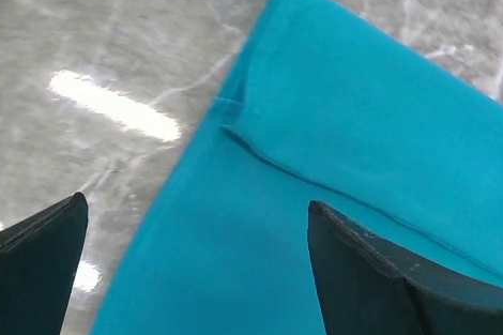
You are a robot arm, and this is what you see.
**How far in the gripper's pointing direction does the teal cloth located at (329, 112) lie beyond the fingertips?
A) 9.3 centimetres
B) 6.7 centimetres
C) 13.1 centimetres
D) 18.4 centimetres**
C)

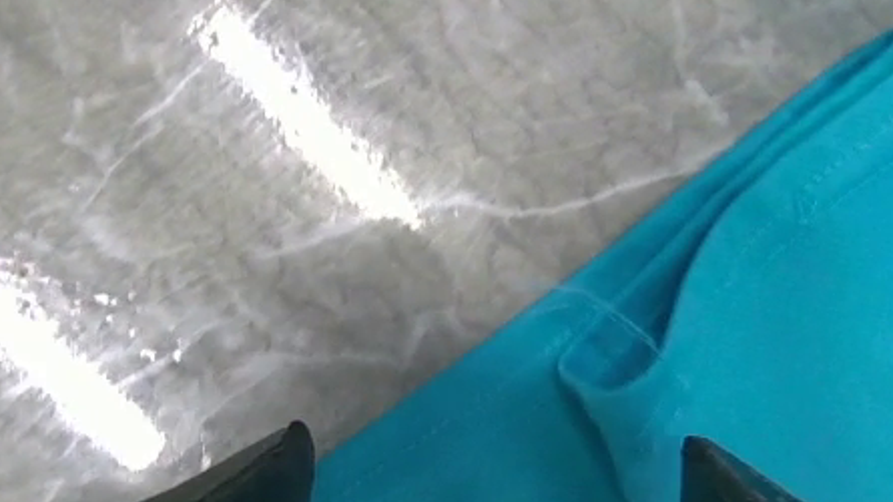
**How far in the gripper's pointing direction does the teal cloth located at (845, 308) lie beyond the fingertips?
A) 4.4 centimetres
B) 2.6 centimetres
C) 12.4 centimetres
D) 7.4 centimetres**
A)

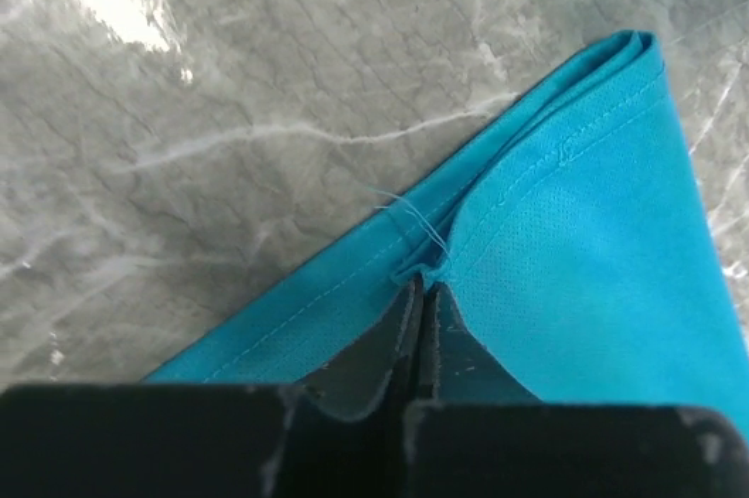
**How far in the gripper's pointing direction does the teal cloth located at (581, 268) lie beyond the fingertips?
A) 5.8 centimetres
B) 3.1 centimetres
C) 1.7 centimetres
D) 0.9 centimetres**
B)

